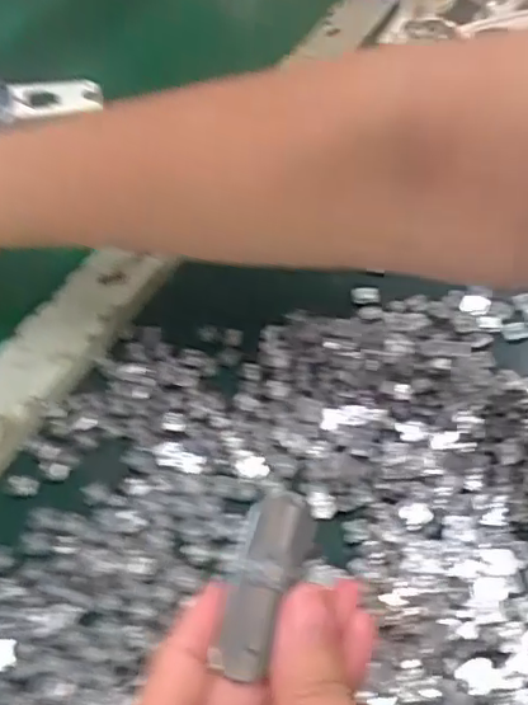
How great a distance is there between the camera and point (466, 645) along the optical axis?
0.26m

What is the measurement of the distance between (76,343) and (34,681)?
0.16 metres

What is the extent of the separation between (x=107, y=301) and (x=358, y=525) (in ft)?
0.61

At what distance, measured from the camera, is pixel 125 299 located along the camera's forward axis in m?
0.40

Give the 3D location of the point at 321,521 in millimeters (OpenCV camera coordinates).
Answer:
(24, 70, 302)

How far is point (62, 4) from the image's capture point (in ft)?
2.37

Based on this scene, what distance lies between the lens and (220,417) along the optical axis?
1.115ft

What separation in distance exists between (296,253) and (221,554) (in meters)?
0.12

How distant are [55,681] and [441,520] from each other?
0.521ft

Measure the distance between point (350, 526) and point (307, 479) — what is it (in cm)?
2.8

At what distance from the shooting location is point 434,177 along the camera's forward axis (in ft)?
0.85

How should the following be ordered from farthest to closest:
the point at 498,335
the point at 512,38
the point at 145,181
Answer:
1. the point at 498,335
2. the point at 145,181
3. the point at 512,38

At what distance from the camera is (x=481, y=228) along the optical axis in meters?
0.26

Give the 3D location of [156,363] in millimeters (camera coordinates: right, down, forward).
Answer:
(-52, 6, 365)

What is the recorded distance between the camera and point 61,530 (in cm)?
31.5

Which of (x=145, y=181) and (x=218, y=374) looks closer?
(x=145, y=181)

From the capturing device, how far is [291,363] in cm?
35.3

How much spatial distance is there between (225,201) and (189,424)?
10.4cm

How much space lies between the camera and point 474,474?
0.30m

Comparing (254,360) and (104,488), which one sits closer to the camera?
(104,488)

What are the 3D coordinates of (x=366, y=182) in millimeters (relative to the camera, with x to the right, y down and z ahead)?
(37, -62, 270)

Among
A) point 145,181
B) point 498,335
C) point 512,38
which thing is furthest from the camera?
point 498,335
